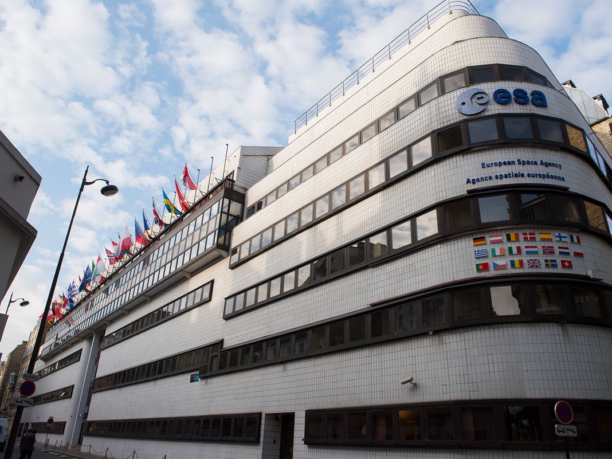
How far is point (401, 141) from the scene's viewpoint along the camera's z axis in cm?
2079

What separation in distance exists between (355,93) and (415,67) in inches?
203

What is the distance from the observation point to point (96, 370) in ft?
190

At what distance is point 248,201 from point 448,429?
22290 millimetres

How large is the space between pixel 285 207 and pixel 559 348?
1728 cm

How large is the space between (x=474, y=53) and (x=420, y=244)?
8.91 meters

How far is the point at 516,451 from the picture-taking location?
13.0m

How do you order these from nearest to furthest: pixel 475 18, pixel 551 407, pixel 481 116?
pixel 551 407 < pixel 481 116 < pixel 475 18

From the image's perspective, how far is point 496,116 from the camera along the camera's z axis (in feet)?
58.1

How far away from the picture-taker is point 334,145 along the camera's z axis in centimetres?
2598

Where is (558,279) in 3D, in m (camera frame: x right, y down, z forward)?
(8.01, 1.58, 14.62)

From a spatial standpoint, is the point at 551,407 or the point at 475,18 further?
the point at 475,18

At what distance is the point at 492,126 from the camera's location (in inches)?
695

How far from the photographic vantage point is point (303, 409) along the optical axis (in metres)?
20.7

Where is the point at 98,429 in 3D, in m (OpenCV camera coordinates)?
(-20.07, 19.37, 45.00)

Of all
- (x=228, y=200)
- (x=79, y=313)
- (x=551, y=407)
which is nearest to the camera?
(x=551, y=407)

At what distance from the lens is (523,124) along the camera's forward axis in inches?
692

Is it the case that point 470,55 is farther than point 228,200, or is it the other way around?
point 228,200

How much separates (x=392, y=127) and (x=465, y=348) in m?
11.0

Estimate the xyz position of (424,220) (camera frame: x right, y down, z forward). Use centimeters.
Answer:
(464, -36, 1805)

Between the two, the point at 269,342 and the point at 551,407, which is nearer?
the point at 551,407

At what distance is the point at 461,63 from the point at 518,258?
9.34 metres

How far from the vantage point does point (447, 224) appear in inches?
669
